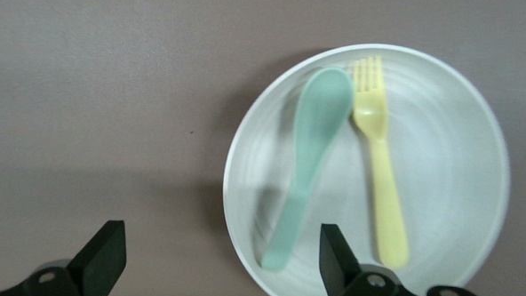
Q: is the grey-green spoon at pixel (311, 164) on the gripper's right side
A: Yes.
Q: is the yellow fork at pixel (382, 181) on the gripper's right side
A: Yes.
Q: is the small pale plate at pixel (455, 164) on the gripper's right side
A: Yes.
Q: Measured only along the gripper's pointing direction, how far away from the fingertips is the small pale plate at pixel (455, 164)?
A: The small pale plate at pixel (455, 164) is 98 millimetres ahead.
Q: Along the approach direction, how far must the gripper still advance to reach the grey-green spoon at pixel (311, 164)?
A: 79 millimetres or so.
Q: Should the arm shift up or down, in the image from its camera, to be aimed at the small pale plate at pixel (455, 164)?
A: That's a move up.
